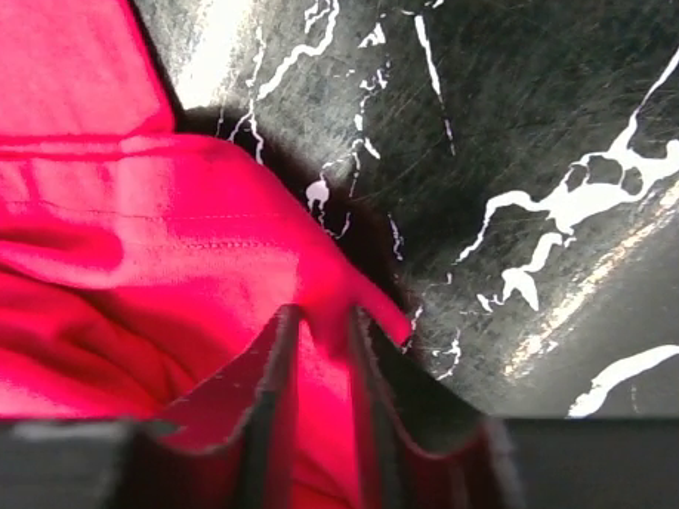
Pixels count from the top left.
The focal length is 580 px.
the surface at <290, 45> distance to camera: 13.5 cm
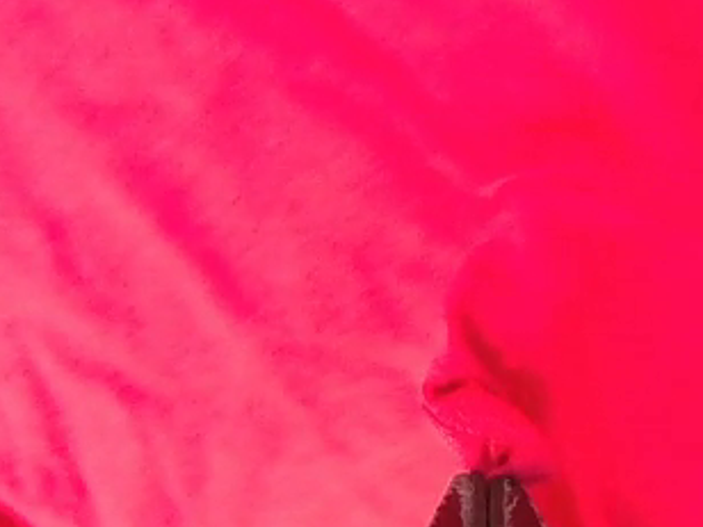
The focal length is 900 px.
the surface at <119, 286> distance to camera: 21.0 cm
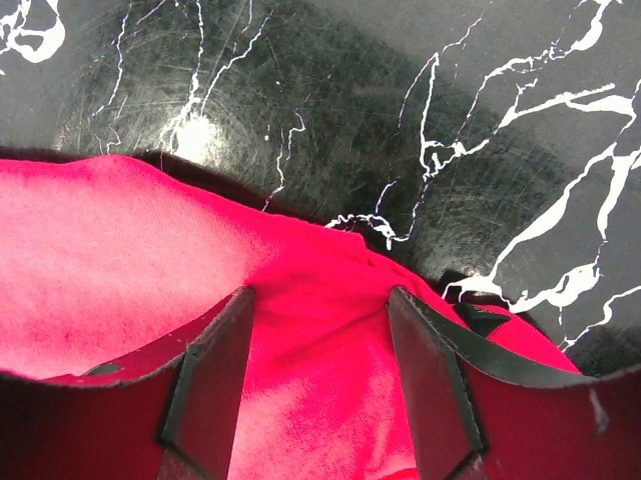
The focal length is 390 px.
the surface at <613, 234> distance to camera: 14.1 cm
